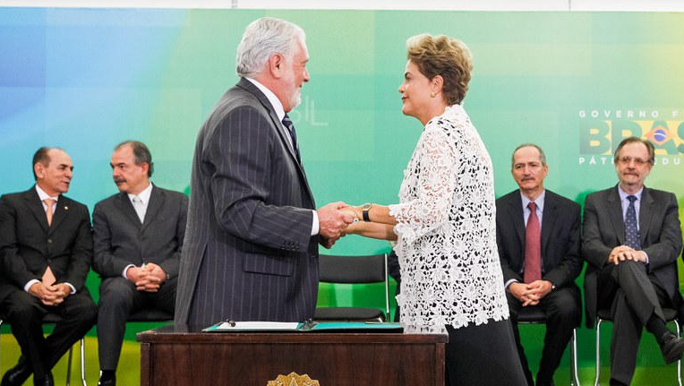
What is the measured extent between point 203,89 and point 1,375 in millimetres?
2594

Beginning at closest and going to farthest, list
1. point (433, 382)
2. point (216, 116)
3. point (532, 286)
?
point (433, 382) → point (216, 116) → point (532, 286)

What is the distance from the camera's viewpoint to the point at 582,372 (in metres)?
6.36

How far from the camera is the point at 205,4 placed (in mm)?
6688

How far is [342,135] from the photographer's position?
643cm

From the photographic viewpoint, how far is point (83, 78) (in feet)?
21.0

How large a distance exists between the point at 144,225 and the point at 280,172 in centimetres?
354

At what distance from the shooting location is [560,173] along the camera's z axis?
253 inches

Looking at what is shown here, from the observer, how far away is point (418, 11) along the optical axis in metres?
6.46

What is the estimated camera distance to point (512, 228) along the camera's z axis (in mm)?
6012

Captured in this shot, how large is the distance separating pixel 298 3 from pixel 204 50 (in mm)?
864

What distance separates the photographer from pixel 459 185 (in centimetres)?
278

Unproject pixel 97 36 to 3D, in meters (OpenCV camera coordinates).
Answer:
(-1.86, -1.19, 6.43)

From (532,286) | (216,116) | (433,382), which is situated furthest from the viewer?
(532,286)

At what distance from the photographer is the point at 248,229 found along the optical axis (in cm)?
252

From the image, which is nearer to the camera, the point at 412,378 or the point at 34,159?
the point at 412,378

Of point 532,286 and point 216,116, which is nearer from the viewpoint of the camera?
point 216,116

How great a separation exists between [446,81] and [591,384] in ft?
13.2

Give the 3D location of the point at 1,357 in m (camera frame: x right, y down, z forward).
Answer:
(-2.53, 1.23, 6.31)

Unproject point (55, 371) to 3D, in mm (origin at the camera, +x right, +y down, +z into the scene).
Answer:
(-2151, 1336, 6359)

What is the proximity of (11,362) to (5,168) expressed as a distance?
4.73 ft

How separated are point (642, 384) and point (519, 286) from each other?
57.7 inches

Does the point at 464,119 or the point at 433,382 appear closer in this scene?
the point at 433,382
